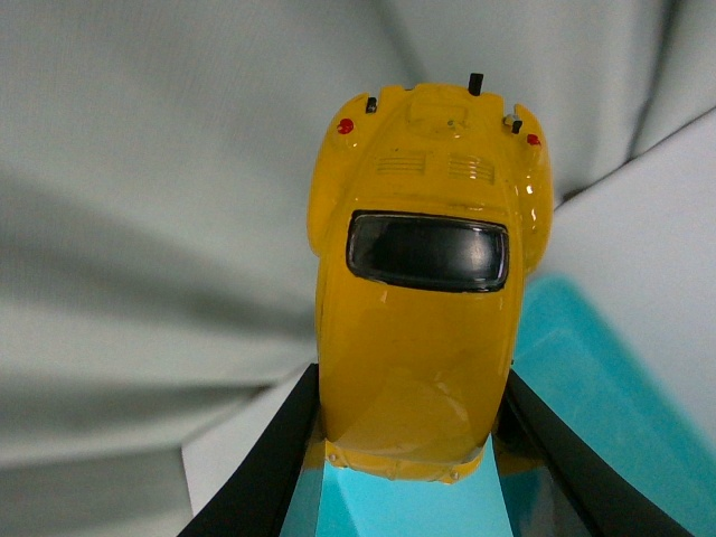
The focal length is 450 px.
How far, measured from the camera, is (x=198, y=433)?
439 mm

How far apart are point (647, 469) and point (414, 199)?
297 millimetres

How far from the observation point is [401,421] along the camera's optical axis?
8.1 centimetres

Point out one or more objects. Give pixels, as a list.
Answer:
- dark glossy window (427, 252)

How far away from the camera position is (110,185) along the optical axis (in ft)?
0.50

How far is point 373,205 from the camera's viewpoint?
0.07 metres

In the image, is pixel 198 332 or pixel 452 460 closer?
pixel 452 460

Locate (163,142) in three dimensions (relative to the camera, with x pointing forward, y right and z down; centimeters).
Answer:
(14.4, -6.3, -4.3)

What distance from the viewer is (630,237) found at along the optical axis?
322mm

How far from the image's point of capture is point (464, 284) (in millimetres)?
72

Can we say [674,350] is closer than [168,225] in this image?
No

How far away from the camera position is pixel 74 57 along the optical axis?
112mm

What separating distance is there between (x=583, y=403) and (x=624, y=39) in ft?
0.73

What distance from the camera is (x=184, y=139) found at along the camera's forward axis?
0.477ft

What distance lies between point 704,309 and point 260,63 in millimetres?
312

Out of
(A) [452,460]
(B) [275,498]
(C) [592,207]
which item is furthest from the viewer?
(C) [592,207]

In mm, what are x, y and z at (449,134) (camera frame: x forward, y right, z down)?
(77, 16, -24)
